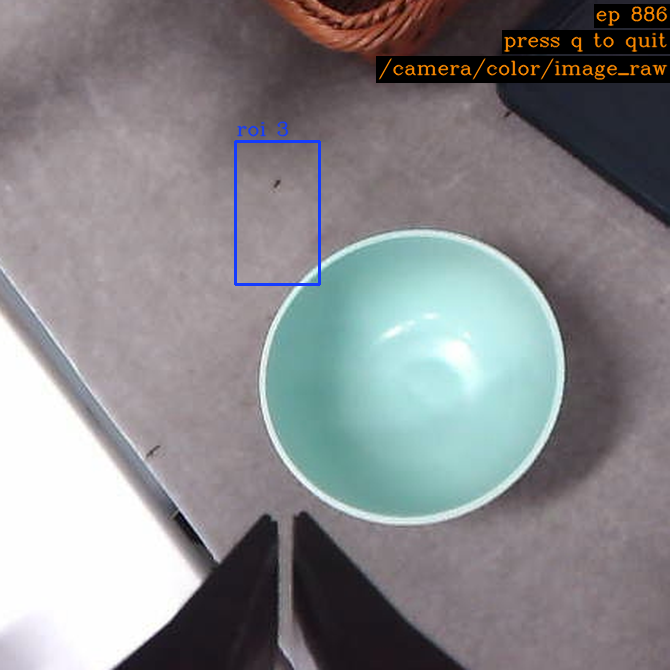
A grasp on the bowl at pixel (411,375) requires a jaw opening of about 11.1 centimeters.
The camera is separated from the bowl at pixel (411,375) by 32.7 centimeters.
